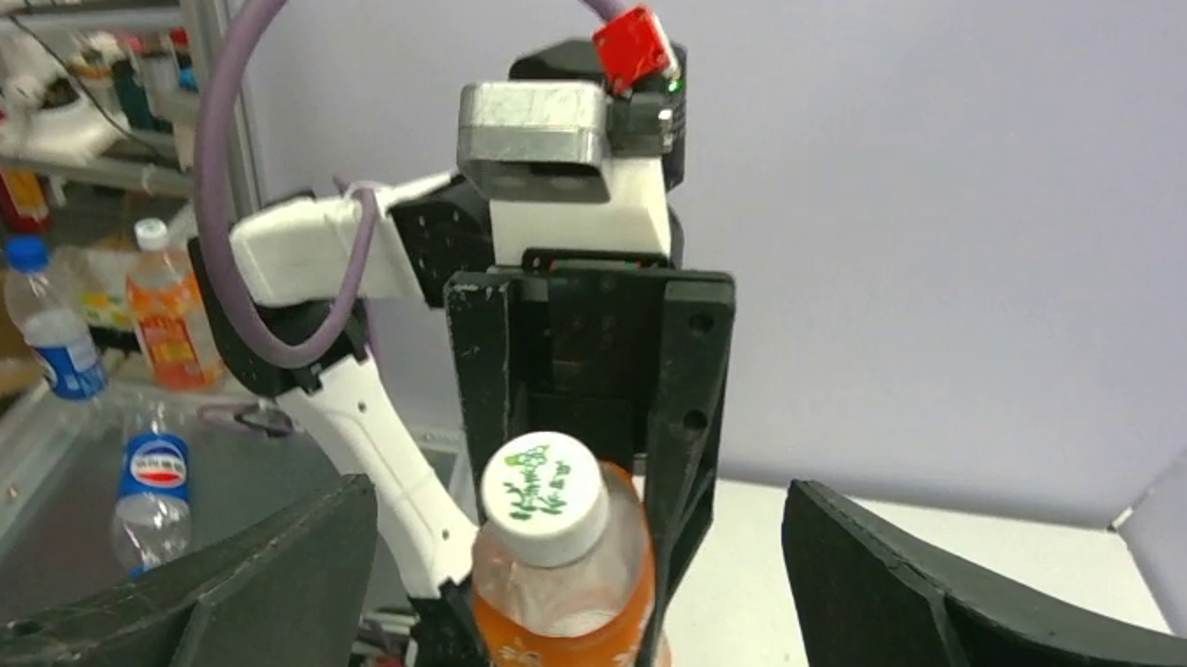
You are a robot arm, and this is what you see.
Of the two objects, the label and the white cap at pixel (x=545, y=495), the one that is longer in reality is the label.
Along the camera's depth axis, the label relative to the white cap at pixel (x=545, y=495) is farther.
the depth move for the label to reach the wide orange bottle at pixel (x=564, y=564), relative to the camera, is closer
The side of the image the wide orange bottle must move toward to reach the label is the left.
